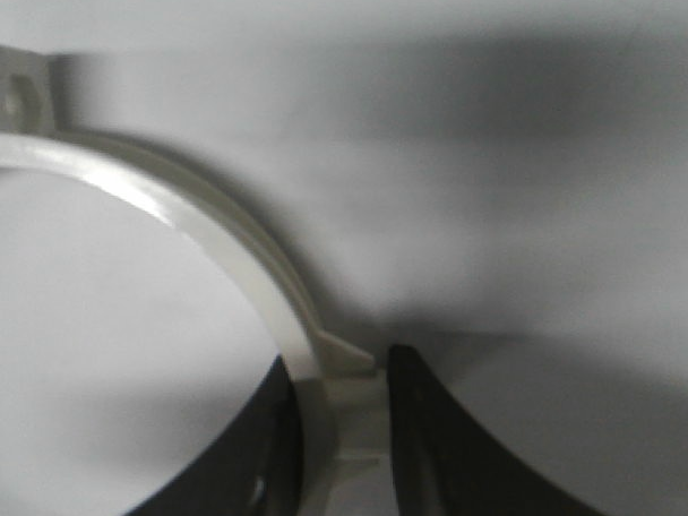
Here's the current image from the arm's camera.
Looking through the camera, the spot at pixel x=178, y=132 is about 114 mm away.
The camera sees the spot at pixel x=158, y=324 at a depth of 125 mm.
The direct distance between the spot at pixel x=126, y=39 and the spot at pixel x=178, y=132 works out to 20 mm.
